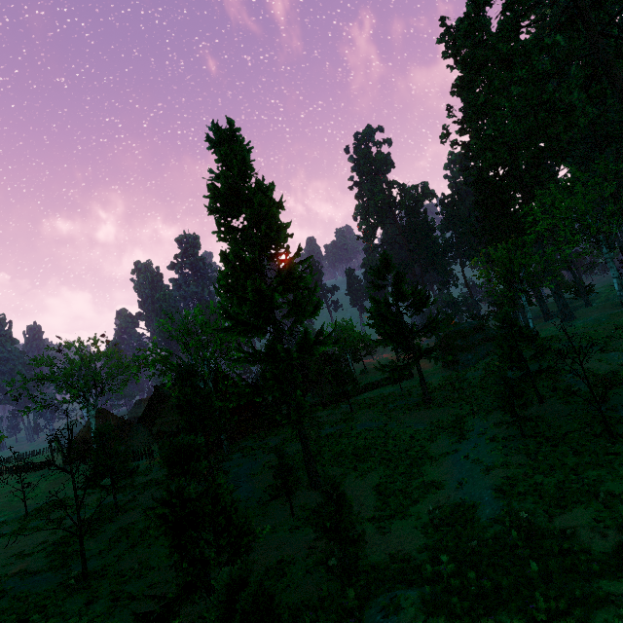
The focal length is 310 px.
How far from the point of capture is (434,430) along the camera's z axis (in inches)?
908

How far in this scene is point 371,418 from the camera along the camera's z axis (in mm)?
28422

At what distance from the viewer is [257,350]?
21766 mm

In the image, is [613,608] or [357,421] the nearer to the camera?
[613,608]

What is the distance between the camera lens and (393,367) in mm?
26750

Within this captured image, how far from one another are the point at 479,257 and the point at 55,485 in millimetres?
77528

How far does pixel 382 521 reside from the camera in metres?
14.6

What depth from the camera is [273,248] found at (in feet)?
66.8

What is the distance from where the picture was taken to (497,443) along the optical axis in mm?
16719

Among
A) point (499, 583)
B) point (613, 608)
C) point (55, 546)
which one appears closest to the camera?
point (613, 608)

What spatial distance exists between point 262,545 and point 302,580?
3.86 metres

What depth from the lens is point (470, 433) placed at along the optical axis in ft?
66.6

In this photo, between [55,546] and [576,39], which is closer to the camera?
[55,546]

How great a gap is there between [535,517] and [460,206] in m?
68.5

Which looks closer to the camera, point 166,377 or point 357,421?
point 166,377

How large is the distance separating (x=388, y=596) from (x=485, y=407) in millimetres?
17078

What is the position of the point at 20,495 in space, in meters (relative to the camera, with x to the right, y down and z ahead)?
(-30.35, 19.26, 32.53)

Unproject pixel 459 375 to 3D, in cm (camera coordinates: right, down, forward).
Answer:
(1588, 682, 3331)

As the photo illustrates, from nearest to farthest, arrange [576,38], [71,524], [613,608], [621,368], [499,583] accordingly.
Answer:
[613,608]
[499,583]
[621,368]
[71,524]
[576,38]

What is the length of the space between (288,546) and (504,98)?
47264mm

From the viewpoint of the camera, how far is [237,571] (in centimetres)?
523

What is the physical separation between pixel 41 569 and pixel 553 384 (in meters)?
30.9

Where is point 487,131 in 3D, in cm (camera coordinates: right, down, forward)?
(2091, -2137, 3706)
